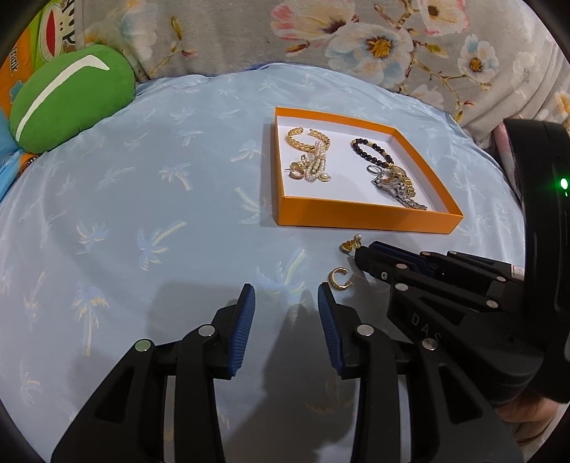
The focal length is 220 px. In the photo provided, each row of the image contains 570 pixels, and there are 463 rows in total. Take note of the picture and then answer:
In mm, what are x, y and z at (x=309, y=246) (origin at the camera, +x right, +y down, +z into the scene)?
(20, 12, 174)

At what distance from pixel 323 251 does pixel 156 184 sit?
179 mm

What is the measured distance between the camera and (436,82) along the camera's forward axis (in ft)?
1.299

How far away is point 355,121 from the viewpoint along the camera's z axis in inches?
12.06

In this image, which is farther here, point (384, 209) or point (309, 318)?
point (384, 209)

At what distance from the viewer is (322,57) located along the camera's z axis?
406mm

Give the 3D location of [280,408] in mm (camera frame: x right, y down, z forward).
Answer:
(-3, 101, 96)

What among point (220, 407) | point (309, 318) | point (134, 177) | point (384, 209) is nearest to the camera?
point (220, 407)

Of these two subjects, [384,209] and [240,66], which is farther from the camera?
[240,66]

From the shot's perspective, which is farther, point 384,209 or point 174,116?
point 174,116

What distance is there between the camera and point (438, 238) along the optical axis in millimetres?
203

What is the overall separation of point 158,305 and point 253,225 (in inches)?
3.87

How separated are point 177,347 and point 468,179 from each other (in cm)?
51.5

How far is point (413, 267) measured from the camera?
0.121 metres

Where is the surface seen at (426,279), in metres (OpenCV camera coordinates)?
(0.077, 0.026, 0.100)

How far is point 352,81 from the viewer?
1.367ft

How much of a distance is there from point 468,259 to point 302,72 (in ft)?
1.572

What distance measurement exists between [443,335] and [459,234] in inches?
8.65

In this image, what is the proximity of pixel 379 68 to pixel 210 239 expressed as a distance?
22.39 inches

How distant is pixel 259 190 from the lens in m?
0.209

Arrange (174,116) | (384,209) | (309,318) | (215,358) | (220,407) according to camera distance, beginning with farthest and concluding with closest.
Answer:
(174,116) > (384,209) > (309,318) > (220,407) > (215,358)

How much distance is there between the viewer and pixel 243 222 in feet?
0.593

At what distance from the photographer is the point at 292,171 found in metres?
0.232
